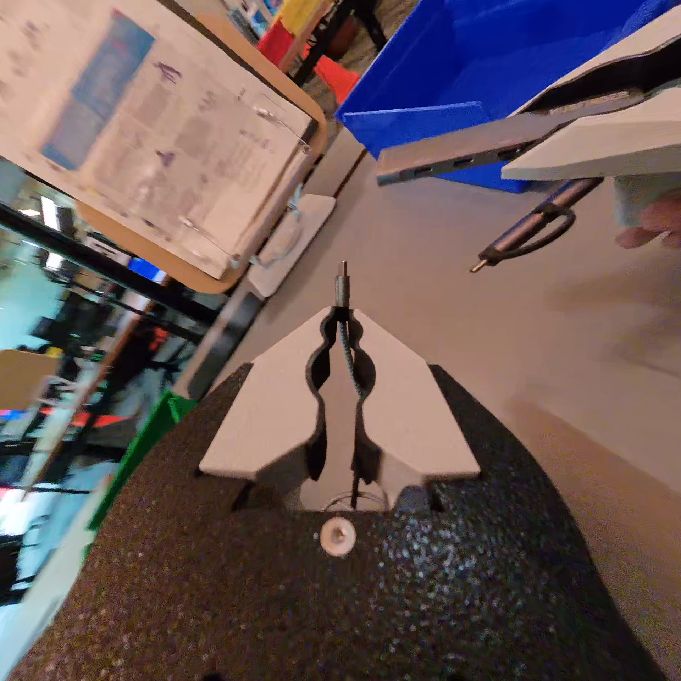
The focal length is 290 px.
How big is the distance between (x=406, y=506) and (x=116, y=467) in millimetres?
3820

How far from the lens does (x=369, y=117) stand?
34.1 centimetres

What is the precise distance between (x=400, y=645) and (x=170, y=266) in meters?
0.48

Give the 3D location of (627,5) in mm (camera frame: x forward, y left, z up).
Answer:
(265, -266, 311)

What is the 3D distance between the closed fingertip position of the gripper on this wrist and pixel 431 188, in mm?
301

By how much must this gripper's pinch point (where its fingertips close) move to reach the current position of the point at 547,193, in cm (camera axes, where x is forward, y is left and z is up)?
(10.5, -18.6, 11.8)

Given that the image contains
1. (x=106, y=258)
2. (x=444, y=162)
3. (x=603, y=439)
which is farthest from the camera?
(x=106, y=258)

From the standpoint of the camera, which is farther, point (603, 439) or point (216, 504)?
point (603, 439)

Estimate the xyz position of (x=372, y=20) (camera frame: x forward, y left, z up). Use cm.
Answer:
(181.4, -20.6, 203.2)

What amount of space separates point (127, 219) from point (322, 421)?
479 mm

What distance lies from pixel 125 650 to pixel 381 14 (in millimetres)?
5266

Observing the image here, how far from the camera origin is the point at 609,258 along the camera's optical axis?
0.20 meters

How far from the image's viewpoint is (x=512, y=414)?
203 mm

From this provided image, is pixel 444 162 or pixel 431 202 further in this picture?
pixel 431 202

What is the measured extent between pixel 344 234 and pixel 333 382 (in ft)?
0.82

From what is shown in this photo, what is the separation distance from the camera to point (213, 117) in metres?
0.41

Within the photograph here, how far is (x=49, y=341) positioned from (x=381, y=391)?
3.19 metres

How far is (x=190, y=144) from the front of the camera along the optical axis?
1.329 feet

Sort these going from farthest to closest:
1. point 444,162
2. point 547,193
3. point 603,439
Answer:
point 547,193, point 603,439, point 444,162

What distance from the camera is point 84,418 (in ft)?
5.31

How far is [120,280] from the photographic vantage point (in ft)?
2.38

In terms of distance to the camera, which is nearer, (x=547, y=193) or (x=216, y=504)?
(x=216, y=504)

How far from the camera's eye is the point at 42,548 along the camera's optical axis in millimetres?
3345

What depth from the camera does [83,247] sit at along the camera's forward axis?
2.204ft

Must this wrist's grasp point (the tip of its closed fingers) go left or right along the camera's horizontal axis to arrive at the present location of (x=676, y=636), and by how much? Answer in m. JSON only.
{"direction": "right", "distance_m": 0.148}

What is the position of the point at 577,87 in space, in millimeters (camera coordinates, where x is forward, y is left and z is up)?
(119, -99, 105)

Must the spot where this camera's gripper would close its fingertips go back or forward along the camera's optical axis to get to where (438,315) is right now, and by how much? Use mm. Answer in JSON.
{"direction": "forward", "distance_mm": 125}
